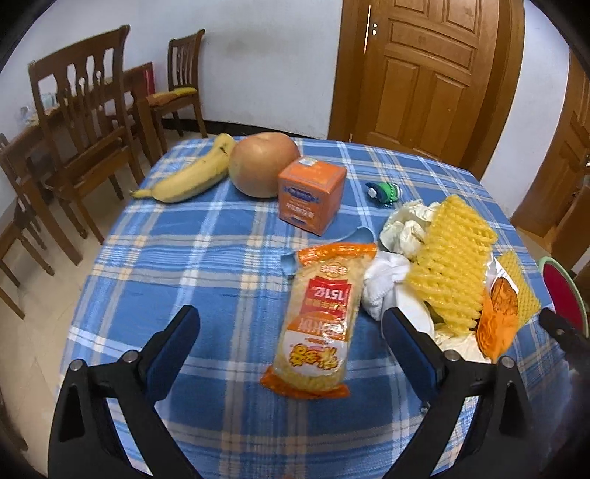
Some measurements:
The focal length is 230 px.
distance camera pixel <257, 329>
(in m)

About 0.139 meters.

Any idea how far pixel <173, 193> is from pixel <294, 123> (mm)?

About 1332 millimeters.

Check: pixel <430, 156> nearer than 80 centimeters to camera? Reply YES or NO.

NO.

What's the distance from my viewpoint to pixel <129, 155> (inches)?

About 28.6 inches.

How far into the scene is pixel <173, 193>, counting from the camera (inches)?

About 7.8 inches.

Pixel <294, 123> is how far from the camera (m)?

About 1.311 meters.

